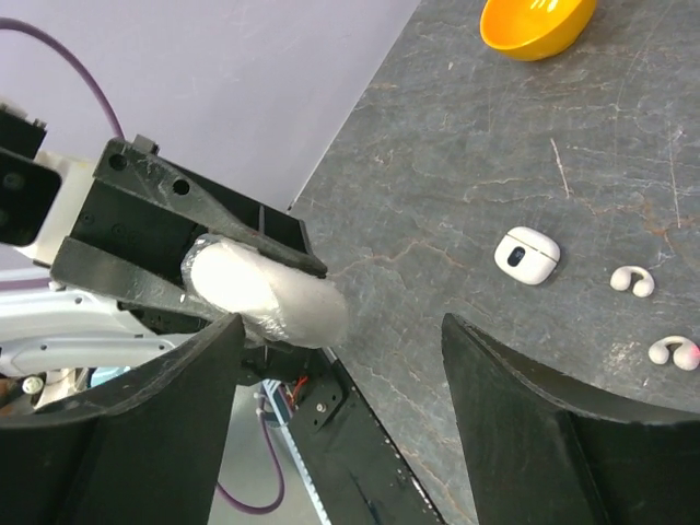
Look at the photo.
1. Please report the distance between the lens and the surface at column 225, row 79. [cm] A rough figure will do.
64cm
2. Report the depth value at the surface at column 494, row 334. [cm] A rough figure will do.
39cm
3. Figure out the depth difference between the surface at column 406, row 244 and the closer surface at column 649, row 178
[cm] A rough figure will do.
17cm
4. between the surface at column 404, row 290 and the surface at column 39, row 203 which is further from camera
the surface at column 404, row 290
